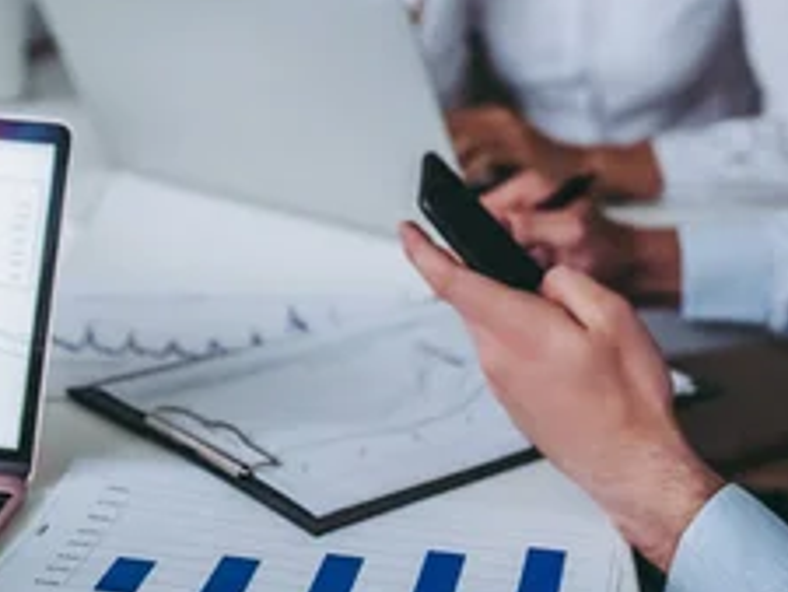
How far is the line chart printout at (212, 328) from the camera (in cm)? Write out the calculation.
Edge pixels: (47, 382), (423, 296)
Real size: about 28.5 cm
Size in the image = sqrt((423 - 47)^2 + (382 - 296)^2) = 386 px
Focal length: about 1950 px
Depth = focal length * real size / size in the image = 1950 * 28.5 / 386 = 144.0 cm
